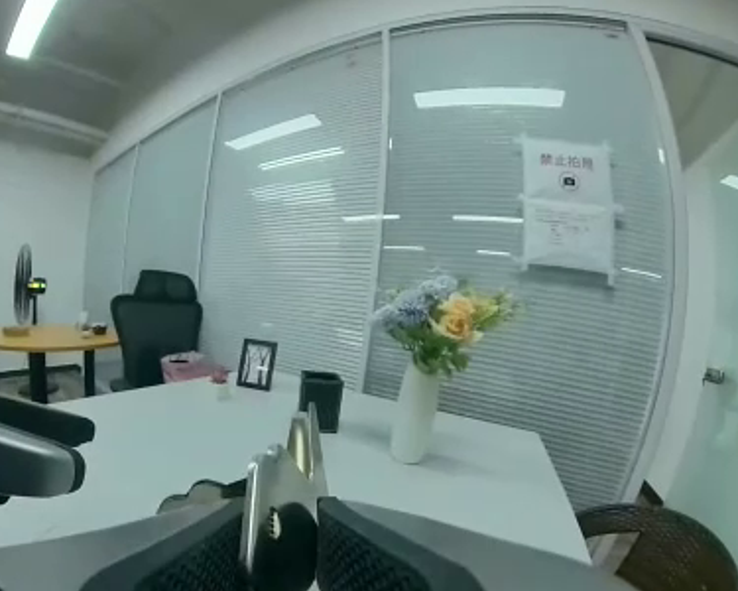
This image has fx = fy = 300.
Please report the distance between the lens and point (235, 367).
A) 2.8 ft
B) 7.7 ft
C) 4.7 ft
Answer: C)
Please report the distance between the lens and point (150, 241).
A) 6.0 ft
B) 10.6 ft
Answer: A)
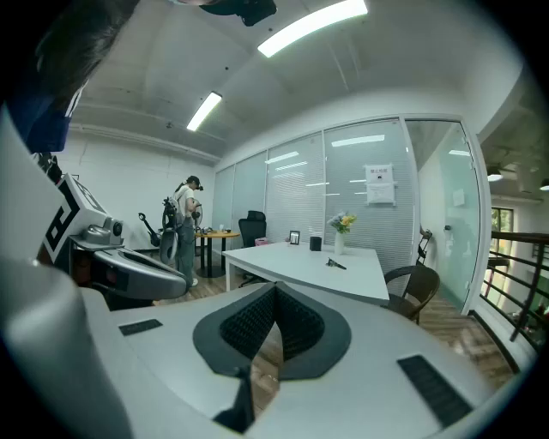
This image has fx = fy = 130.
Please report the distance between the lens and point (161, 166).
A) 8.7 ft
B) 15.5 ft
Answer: A)
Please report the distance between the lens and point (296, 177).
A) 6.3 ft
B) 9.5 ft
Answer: A)
